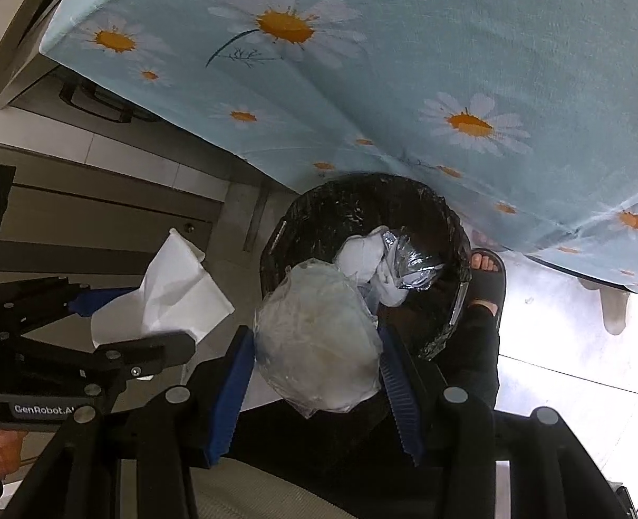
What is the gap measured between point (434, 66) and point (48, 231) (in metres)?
0.817

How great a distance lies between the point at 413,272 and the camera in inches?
16.44

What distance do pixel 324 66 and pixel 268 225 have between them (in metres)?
0.915

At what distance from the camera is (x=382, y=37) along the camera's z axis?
9.4 centimetres

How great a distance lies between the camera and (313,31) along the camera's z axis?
102mm

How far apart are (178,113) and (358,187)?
239 millimetres

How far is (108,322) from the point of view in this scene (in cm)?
16.1

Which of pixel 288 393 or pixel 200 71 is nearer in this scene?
pixel 288 393

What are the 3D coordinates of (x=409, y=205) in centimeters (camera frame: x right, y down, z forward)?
(11.3, -6.7, 38.9)

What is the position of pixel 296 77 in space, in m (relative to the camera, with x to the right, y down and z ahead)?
(-0.012, -0.096, 0.152)

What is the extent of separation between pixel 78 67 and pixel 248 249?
911 mm

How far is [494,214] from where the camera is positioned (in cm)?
29.0

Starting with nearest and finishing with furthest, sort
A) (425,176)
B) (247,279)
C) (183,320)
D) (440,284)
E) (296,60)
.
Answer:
(296,60)
(183,320)
(425,176)
(440,284)
(247,279)

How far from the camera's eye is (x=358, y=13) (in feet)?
0.273

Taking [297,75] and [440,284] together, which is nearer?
[297,75]

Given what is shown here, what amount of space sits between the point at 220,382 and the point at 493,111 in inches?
5.75

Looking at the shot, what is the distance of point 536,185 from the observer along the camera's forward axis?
17.1 cm

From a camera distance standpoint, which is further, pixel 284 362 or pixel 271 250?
pixel 271 250

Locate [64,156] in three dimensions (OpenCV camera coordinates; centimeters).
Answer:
(-57.5, -23.1, 53.6)

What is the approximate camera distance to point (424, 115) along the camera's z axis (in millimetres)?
149

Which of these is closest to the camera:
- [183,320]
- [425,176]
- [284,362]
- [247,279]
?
[284,362]

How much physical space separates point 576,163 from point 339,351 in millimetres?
145

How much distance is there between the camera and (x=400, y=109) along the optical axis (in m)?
0.153
